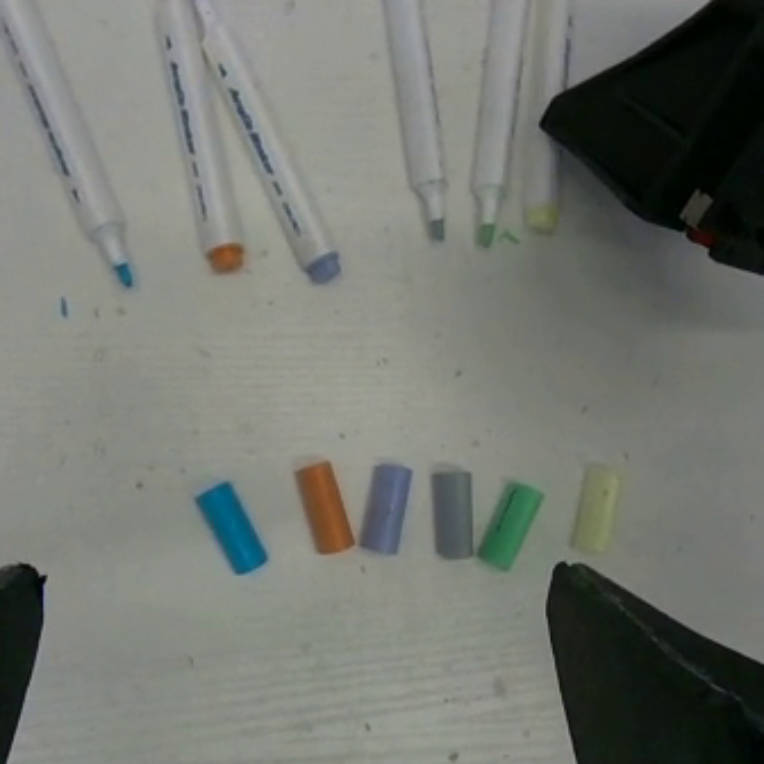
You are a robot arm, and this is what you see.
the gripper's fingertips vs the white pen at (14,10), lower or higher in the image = Lower.
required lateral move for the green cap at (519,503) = Right.
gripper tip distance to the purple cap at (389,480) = 0.161 meters.
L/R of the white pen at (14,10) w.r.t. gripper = Left.
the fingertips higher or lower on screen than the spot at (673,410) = Lower.
